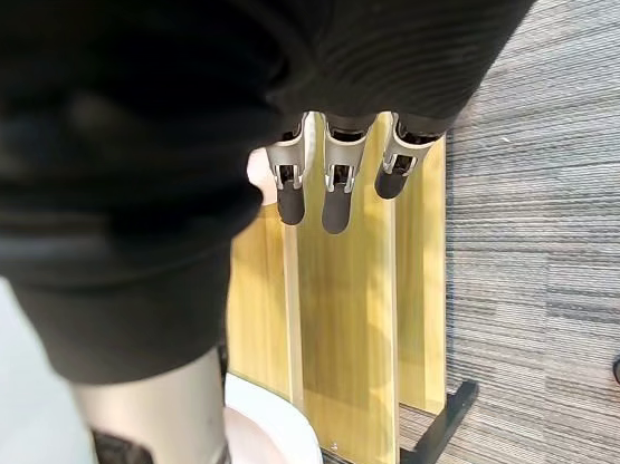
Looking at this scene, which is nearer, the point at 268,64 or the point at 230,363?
the point at 268,64

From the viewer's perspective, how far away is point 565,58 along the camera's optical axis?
464 mm

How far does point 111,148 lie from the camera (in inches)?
1.56

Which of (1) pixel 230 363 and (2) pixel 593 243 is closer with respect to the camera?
(1) pixel 230 363

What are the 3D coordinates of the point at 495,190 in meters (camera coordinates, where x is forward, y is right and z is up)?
(0.536, 0.296, 0.067)

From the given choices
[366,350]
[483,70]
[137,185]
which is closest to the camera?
[137,185]

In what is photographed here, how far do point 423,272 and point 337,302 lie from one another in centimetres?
17.8

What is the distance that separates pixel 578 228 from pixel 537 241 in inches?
2.05

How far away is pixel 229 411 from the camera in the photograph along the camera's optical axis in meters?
0.271

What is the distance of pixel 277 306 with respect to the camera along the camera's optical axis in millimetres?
253

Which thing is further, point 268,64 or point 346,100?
point 346,100

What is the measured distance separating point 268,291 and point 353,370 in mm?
228

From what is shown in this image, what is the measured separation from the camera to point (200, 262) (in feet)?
0.173

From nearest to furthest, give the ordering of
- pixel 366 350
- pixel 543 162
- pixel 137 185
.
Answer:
pixel 137 185 < pixel 366 350 < pixel 543 162

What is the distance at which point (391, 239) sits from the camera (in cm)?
38.3

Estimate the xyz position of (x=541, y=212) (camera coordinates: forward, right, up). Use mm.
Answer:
(501, 345, 29)

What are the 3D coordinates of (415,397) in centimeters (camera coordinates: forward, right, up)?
(55.2, 17.3, -27.3)

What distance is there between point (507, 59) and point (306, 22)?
597 millimetres

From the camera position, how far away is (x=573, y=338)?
486mm

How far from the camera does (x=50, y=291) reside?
44 millimetres

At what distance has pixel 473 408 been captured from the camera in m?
0.584

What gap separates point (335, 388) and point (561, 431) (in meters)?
0.369

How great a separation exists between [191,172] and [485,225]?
0.588 meters
